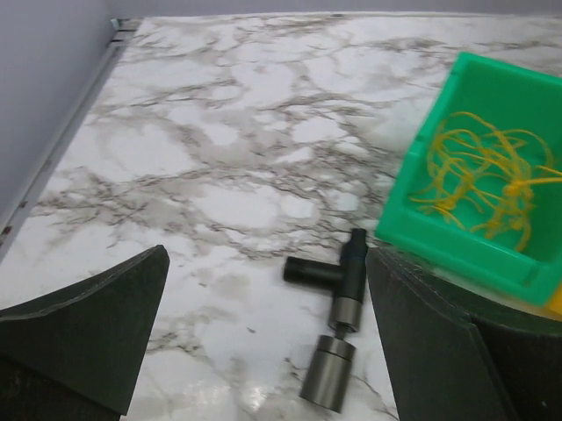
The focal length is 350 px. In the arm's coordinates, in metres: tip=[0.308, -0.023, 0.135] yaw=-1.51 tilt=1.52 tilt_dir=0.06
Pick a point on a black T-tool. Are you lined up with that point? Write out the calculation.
Black T-tool: pixel (325, 385)
Spot straight below the gripper: (278, 341)
Error right in the image ≈ 0.028 m
Error up in the image ≈ -0.034 m
Image right, in the arm's axes = (cos(yaw), sin(yaw)) = (cos(-1.51), sin(-1.51)) = (0.061, -0.998)
Image up, in the arm's axes = (-sin(yaw), cos(yaw)) = (0.998, 0.061)
Move = error right × image right + error up × image up = 0.028 × (0.061, -0.998) + (-0.034) × (0.998, 0.061) = (-0.032, -0.030) m
Target = tip + move = (0.308, -0.023) + (-0.032, -0.030) = (0.276, -0.053) m
Distance to move = √((-0.032)² + (-0.030)²) = 0.044 m
Lined up (within 0.02 m)? 0.044 ≥ 0.02, so no
